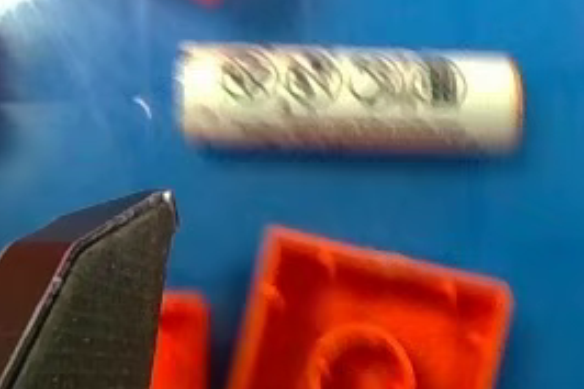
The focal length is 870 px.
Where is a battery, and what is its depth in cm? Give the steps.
Pixel: (350, 102)
Endpoints: (175, 94), (520, 104)
Span in pixels = √((520 − 175)² + (104 − 94)²) = 345 px
True span ≈ 5.1 cm
Depth = focal length × true span ÷ span in pixels = 870 × 5.1 ÷ 345 = 12.9 cm
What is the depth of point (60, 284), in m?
0.073
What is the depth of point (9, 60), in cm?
12.7
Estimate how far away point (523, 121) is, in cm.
13.9
